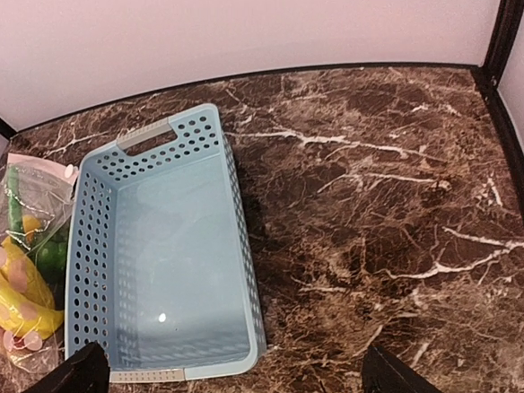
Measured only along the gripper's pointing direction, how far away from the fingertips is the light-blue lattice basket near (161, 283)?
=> About 9.0 inches
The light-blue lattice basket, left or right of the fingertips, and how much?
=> 3.5 inches to the left
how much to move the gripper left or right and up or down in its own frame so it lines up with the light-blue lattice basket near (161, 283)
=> 3.5 inches to the left, then 6.0 inches down
